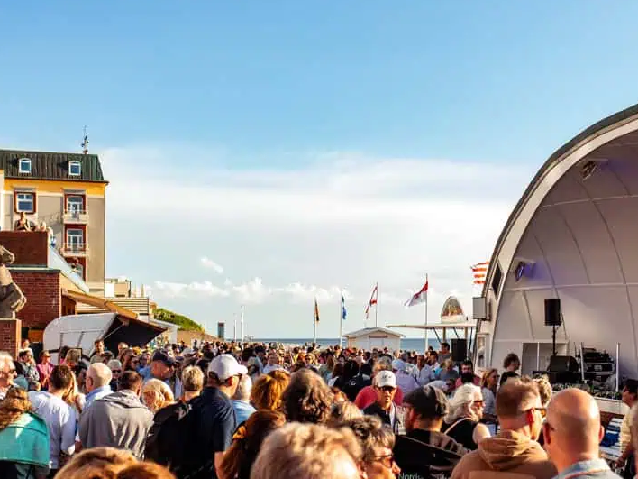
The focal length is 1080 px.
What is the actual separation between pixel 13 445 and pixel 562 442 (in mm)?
4799

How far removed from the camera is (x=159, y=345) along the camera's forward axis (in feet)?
166

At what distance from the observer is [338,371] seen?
17213 mm

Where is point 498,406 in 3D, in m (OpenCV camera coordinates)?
(0.88, 0.82, 5.26)

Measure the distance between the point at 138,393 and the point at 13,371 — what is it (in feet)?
3.98

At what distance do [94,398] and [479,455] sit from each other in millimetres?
4821

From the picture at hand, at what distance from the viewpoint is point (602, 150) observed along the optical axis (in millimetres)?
21263

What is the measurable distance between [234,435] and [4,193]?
244 feet

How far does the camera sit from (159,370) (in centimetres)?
1206

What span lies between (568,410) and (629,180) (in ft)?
63.4

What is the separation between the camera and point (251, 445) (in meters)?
5.88

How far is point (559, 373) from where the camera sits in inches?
930

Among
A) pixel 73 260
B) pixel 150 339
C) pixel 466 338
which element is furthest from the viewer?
pixel 73 260

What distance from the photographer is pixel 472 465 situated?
507 centimetres

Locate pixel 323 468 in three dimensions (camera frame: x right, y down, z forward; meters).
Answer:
(0.02, 0.68, 3.23)

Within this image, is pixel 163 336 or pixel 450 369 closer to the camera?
pixel 450 369

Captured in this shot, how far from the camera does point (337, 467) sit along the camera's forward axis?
3.25 meters

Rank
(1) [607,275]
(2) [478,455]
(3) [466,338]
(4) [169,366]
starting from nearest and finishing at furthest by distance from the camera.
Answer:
1. (2) [478,455]
2. (4) [169,366]
3. (1) [607,275]
4. (3) [466,338]

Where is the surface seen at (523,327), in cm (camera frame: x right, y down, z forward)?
(554, 240, 2902)

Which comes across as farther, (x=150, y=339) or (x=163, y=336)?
(x=163, y=336)

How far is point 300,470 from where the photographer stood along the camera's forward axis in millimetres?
3219

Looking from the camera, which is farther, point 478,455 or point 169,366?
point 169,366

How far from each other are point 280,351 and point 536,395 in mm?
16869
